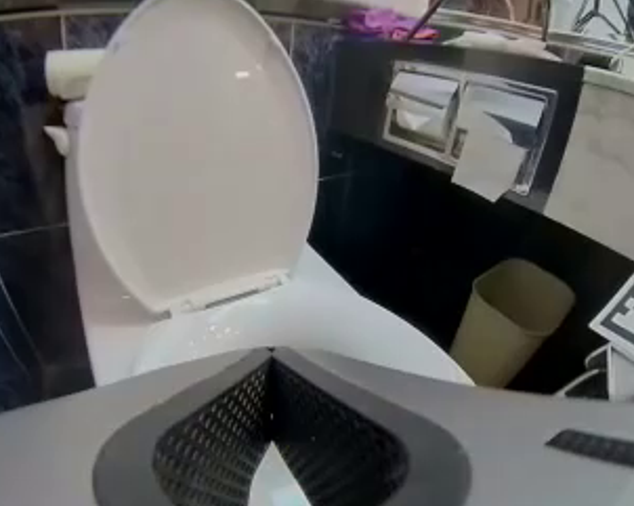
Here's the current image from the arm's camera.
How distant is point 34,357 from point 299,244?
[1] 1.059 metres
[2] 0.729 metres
2
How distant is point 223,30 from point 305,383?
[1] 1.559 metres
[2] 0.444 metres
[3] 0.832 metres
2
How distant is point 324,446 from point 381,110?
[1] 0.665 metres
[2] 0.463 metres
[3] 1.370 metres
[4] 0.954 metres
1
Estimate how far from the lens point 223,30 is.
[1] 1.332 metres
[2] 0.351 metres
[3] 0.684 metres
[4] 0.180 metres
2
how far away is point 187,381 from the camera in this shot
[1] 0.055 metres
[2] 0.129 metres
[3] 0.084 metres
3
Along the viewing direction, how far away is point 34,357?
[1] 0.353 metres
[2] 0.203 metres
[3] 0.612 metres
3
